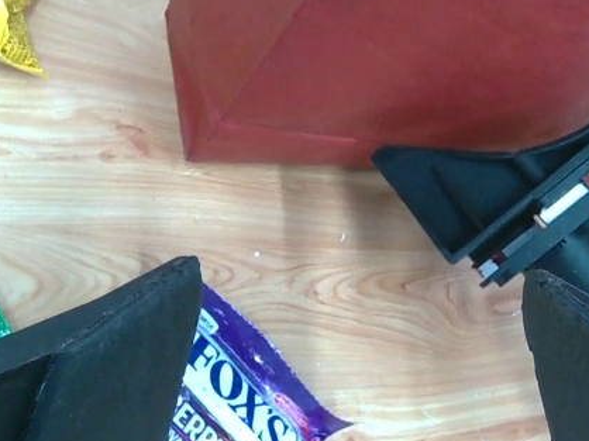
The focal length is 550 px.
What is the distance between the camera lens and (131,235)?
0.32 metres

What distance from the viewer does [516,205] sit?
10.17 inches

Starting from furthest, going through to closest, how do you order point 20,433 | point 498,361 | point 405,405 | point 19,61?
point 498,361
point 405,405
point 19,61
point 20,433

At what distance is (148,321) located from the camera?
0.391 ft

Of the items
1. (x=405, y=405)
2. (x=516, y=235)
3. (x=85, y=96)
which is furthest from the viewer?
(x=405, y=405)

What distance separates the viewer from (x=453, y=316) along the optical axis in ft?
1.30

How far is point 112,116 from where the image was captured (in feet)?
1.09

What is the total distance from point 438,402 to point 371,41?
262 millimetres

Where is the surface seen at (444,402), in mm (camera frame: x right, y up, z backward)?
(104, -126, -373)

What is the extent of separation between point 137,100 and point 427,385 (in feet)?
0.86

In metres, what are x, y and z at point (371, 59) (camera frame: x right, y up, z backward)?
(0.032, 0.066, -0.224)

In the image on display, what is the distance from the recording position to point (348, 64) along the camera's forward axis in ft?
0.74

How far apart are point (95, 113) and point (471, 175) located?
0.21 meters

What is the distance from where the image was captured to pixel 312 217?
37.0cm

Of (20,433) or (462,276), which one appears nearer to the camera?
(20,433)

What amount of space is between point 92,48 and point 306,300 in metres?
0.20

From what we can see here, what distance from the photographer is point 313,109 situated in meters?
0.26

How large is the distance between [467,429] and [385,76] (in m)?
0.26

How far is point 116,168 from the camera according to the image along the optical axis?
0.32 m

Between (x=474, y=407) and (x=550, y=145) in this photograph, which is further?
(x=474, y=407)

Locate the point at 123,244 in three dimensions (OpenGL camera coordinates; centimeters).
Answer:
(-9.3, -1.3, -31.4)

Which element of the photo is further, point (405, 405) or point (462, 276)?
point (462, 276)

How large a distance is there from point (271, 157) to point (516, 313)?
241 millimetres
